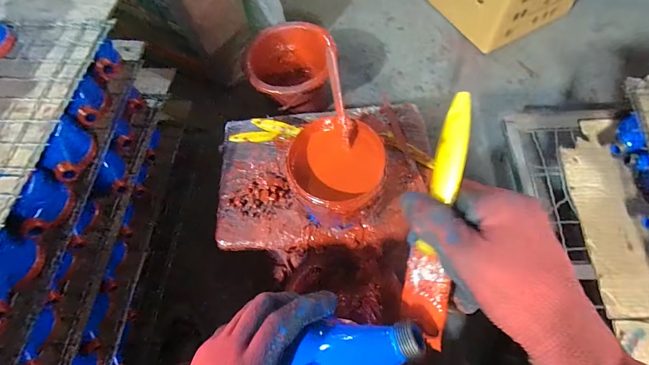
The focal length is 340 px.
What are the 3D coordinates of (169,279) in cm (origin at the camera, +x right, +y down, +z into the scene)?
(-37.1, 23.4, 83.2)

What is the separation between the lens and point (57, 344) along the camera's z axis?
51.8 centimetres

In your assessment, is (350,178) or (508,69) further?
(508,69)

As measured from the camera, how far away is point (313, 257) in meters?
0.683

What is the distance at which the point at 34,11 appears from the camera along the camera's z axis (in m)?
0.640

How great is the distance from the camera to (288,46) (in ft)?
2.980

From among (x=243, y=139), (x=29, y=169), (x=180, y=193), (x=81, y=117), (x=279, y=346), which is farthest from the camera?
(x=180, y=193)

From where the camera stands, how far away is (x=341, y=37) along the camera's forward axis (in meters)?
1.065

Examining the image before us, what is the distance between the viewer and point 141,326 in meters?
0.777

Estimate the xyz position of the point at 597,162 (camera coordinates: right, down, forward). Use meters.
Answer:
(0.544, -0.039, 0.667)

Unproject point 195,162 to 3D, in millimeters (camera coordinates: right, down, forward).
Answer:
(-338, -52, 916)

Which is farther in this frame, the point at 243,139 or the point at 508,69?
the point at 508,69

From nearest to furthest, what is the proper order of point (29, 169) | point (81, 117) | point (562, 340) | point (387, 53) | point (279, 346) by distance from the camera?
point (562, 340), point (279, 346), point (29, 169), point (81, 117), point (387, 53)

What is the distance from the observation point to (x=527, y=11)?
87.1cm

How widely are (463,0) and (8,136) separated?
1028 mm

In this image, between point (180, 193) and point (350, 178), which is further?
point (180, 193)

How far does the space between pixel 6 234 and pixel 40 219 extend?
4.5 centimetres

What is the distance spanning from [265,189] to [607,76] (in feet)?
3.050

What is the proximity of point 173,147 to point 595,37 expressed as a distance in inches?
46.63

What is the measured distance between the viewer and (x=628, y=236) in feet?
1.976

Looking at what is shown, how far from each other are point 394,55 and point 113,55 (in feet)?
2.325

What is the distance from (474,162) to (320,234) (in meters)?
0.466

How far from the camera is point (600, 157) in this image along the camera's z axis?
2.195 feet
